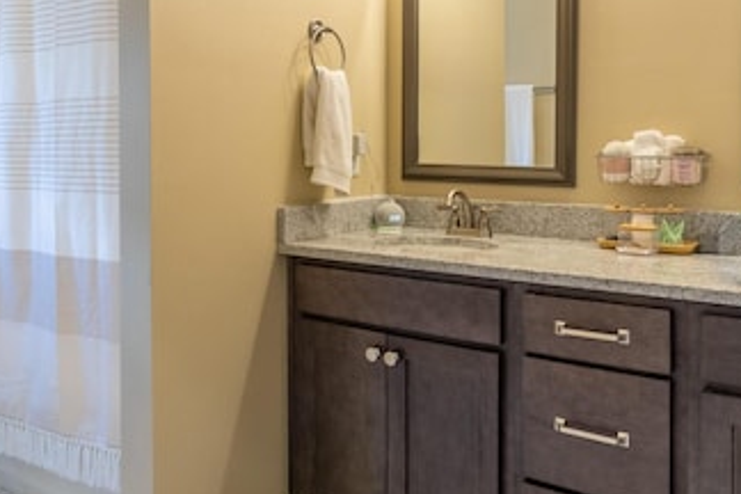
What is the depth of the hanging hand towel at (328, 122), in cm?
204.9
